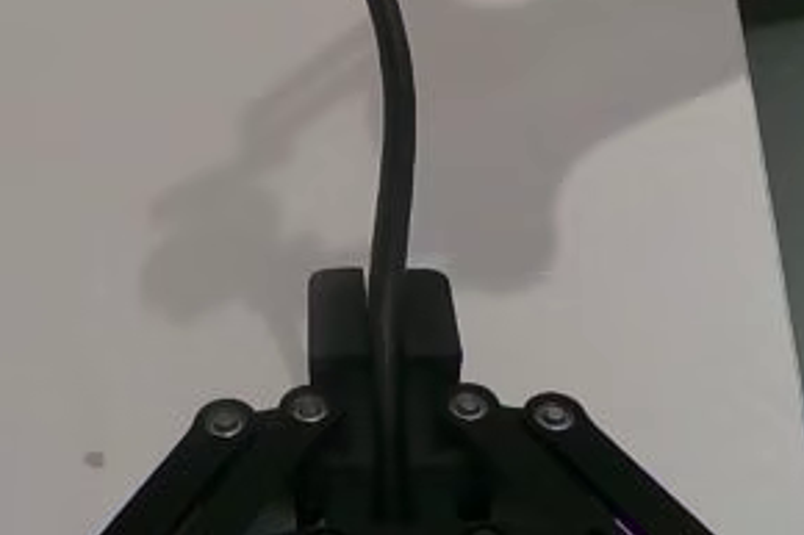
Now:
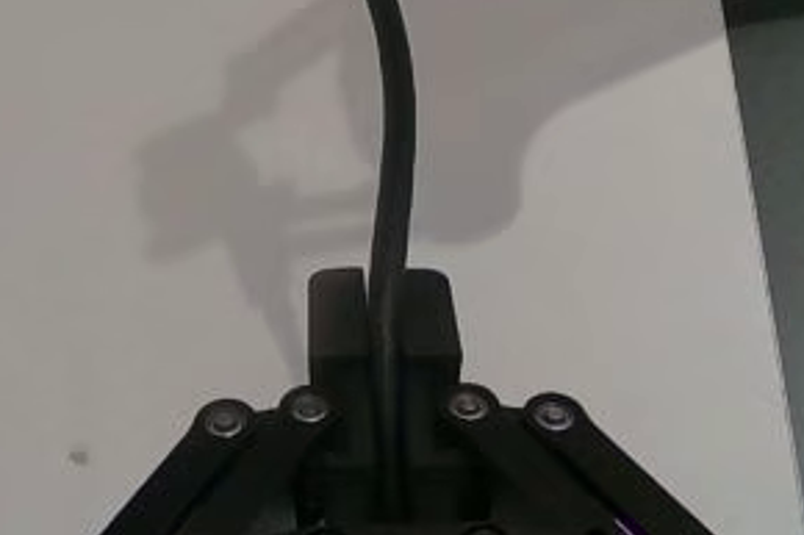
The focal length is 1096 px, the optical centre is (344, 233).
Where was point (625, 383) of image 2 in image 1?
[638, 391]
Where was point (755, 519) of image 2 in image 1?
[770, 528]
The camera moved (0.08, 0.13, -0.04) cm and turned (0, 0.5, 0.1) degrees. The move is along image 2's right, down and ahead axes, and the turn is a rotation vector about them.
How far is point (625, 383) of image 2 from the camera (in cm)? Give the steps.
Match in image 1: (638, 391)
Lens distortion: small
Without the rotation = (638, 391) rotated by (0, -0.5, -0.1) degrees = (628, 390)
Disparity in y = 390 - 383 = 7 px, too small to triangulate
Estimated depth ~ 25.3 cm
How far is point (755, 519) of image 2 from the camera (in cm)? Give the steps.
Match in image 1: (770, 528)
Lens distortion: small
Without the rotation = (770, 528) rotated by (0, -0.5, -0.1) degrees = (760, 526)
Disparity in y = 526 - 519 = 7 px, too small to triangulate
Estimated depth ~ 22.9 cm
